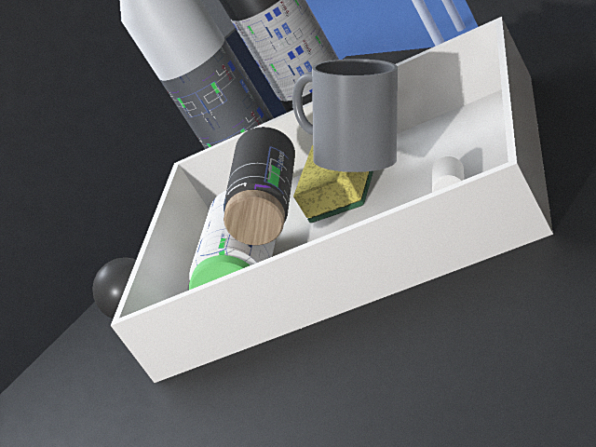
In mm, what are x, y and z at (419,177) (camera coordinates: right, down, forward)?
(121, -46, 1151)

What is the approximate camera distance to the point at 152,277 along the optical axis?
1155 mm

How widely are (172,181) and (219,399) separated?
337 millimetres

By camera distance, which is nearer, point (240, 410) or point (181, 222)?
point (240, 410)

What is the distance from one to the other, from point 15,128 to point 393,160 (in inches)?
26.92

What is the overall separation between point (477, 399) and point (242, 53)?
88.48 inches

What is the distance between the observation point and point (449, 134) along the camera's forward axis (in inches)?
46.94

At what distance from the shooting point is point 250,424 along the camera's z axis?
0.961 m

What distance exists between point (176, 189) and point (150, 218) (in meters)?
0.483

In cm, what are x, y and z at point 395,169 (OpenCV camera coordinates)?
(10.0, -5.6, 119.2)

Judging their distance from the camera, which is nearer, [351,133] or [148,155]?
[351,133]

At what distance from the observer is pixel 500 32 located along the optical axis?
114.9cm

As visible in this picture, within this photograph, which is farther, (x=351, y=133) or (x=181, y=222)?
(x=181, y=222)

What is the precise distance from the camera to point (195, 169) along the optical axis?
130.8cm

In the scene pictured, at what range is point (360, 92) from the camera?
3.566ft

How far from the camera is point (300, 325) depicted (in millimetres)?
1041

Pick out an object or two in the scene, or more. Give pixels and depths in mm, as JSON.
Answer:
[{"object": "jar", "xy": [259, 186], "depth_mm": 1069}]

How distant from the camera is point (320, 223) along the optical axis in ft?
3.864
